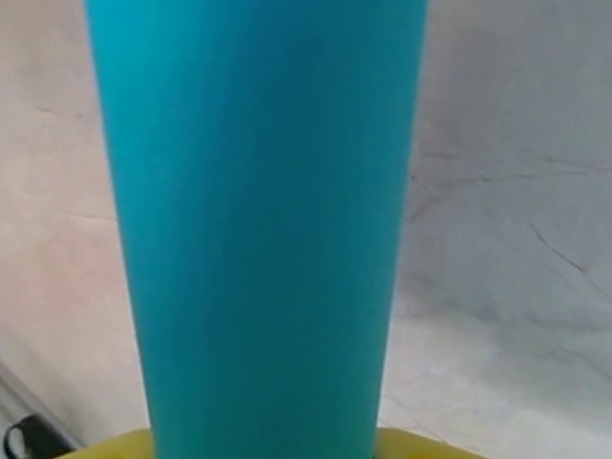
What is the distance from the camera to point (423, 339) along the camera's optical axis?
0.711 ft

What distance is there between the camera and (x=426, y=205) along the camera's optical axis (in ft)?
0.66

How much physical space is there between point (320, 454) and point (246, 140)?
0.107 feet

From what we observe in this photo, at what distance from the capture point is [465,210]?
7.58 inches

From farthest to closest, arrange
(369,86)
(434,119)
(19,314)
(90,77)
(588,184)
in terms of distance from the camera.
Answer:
(19,314)
(90,77)
(434,119)
(588,184)
(369,86)

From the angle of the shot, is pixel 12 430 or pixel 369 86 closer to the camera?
pixel 369 86

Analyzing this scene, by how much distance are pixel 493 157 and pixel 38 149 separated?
0.872 ft

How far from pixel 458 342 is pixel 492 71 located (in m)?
0.08

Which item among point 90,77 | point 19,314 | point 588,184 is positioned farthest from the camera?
point 19,314

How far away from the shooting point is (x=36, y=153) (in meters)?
0.37

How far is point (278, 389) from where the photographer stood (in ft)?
0.20

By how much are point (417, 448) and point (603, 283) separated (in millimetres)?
104

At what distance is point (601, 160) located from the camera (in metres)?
0.16

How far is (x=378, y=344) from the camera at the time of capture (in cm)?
6.6

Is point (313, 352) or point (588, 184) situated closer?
point (313, 352)

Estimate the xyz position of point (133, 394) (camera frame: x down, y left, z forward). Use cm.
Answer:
(8.4, 8.8, 37.2)

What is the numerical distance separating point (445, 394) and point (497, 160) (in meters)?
0.07

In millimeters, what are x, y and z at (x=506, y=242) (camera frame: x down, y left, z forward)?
(3, -50, 187)

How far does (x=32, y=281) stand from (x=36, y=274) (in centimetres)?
1.1

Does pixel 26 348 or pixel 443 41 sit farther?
pixel 26 348

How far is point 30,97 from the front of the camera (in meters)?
0.36

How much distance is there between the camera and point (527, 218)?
0.18 meters

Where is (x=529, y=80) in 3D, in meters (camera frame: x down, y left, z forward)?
(-0.034, -0.051, 0.169)
